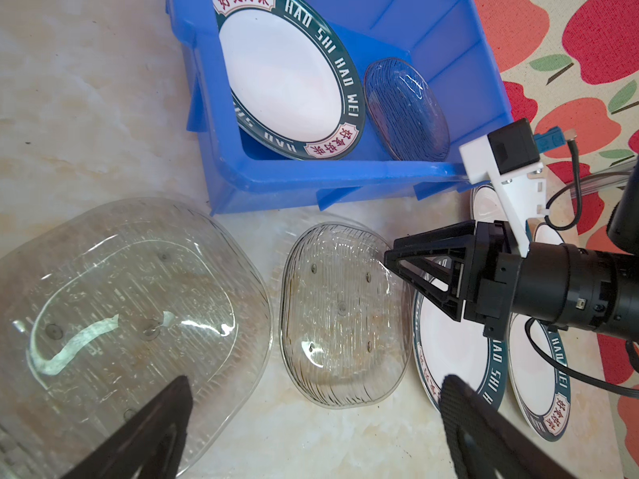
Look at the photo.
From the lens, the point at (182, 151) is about 8.2 inches away.
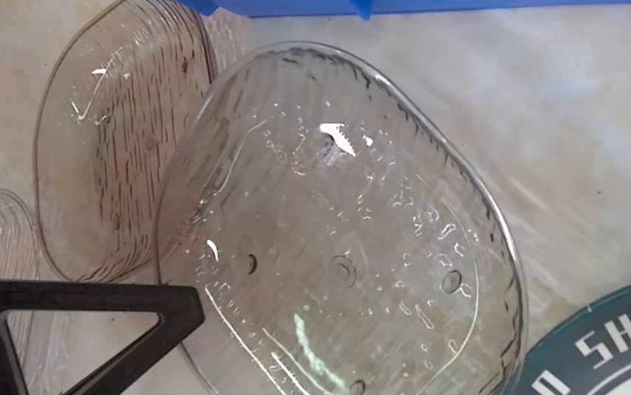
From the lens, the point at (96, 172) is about 13.6 inches away.
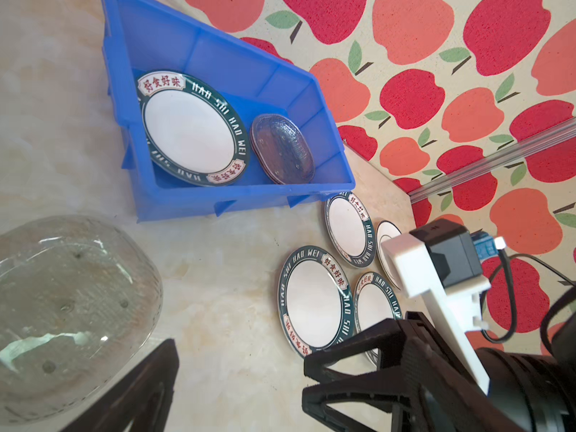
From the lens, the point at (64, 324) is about 8.8 inches away.
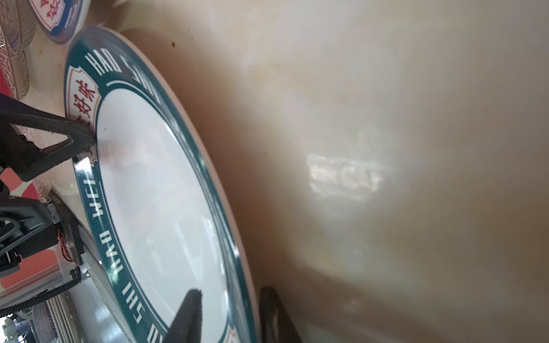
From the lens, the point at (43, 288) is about 26.3 inches away.
